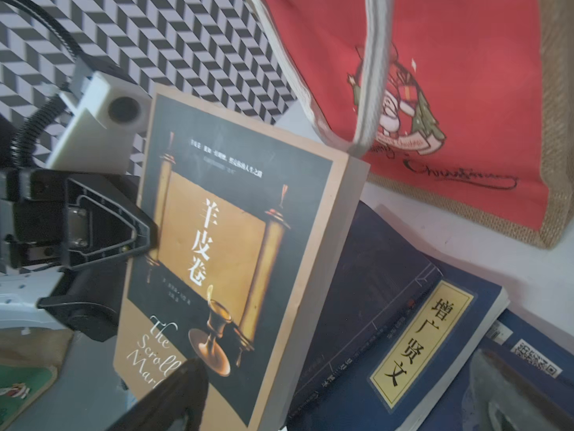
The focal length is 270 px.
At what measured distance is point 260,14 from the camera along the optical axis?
0.22m

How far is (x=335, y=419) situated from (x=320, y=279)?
124 millimetres

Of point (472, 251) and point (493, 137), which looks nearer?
point (493, 137)

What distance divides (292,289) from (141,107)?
0.19m

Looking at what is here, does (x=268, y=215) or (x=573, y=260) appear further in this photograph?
(x=573, y=260)

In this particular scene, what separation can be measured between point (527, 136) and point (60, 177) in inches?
12.70

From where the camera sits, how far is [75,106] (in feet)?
0.74

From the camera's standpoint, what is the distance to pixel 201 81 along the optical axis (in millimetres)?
595

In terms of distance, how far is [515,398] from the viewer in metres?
0.06

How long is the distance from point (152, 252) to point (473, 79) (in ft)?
0.76

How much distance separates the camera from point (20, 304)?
322mm

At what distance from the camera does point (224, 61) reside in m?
0.60

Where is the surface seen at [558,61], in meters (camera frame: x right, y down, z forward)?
(0.123, -0.066, 0.107)

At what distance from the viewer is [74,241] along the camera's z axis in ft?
0.72

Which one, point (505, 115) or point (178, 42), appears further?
point (178, 42)

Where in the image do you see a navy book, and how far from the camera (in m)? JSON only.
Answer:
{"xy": [415, 342], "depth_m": 0.182}

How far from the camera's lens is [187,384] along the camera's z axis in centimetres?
9.0

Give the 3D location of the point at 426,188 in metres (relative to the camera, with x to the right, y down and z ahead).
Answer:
(0.146, -0.026, 0.261)

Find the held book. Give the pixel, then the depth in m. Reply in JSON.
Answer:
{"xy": [230, 260], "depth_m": 0.155}
